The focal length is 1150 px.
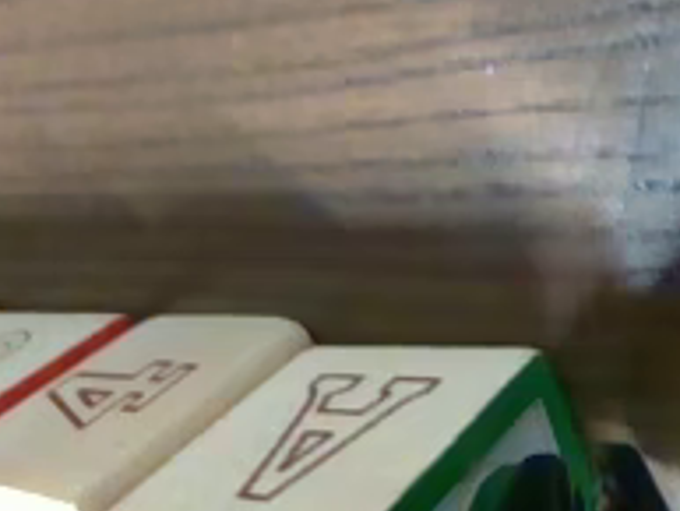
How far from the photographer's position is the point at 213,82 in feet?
0.378

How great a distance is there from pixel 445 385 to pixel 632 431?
0.056ft

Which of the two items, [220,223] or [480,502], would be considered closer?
[480,502]

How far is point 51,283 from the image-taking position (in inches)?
6.01

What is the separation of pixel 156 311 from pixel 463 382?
0.050 metres

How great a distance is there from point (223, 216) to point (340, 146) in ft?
0.069

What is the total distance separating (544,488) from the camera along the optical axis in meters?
0.087

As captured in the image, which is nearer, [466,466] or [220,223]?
[466,466]

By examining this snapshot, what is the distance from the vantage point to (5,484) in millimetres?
113

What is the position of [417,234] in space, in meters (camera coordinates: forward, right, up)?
(0.107, 0.007, 0.002)

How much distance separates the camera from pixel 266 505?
95 mm

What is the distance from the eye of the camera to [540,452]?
0.101m

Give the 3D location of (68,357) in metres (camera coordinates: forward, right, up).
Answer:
(0.136, -0.029, -0.011)

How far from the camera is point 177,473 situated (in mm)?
105

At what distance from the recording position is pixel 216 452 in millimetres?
106

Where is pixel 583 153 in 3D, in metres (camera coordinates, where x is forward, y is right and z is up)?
(0.090, 0.020, 0.008)

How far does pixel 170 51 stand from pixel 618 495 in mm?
63

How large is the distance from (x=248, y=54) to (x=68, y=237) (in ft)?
0.148

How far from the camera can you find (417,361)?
0.355 feet

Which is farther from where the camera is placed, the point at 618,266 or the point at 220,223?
the point at 220,223
